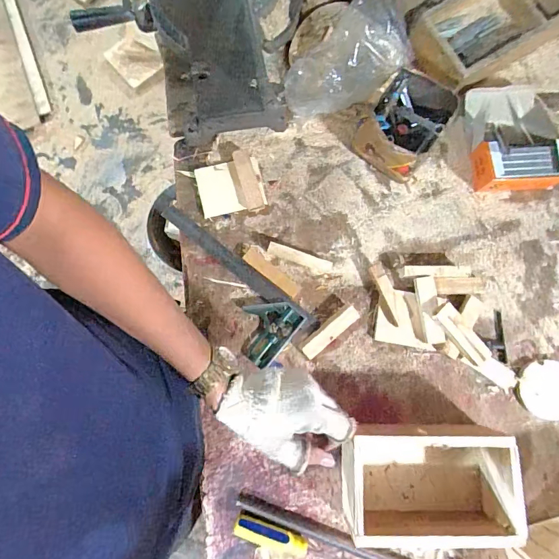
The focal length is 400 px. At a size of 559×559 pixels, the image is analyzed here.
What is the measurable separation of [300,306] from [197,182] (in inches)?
9.77

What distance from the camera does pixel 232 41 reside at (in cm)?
59.4

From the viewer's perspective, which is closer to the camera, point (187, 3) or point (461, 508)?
point (461, 508)

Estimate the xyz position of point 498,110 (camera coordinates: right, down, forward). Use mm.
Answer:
(336, -259, 609)

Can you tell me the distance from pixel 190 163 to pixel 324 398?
0.418 m

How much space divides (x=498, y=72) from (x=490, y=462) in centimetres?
57.6

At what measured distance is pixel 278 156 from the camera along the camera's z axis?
62.6cm

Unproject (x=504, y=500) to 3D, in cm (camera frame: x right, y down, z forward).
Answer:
(26.4, 26.0, 46.8)

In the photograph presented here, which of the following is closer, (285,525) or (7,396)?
(7,396)

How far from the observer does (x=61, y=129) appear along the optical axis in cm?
140.7

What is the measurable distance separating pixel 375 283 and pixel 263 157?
0.261m

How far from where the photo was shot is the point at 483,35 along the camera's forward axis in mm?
606

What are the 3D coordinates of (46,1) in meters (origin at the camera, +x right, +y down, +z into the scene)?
(-0.897, -1.074, 1.534)

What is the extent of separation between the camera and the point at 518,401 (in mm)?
554

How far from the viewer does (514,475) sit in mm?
466

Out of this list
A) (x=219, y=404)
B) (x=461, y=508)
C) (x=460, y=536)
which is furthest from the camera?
(x=461, y=508)

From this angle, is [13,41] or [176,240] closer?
[176,240]

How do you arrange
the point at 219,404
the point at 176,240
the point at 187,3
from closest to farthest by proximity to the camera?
1. the point at 219,404
2. the point at 187,3
3. the point at 176,240

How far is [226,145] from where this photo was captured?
0.624m

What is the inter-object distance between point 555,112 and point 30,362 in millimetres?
752

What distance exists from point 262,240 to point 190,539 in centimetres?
104.6

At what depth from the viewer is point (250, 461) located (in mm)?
545

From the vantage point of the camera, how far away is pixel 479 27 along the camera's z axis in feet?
1.978
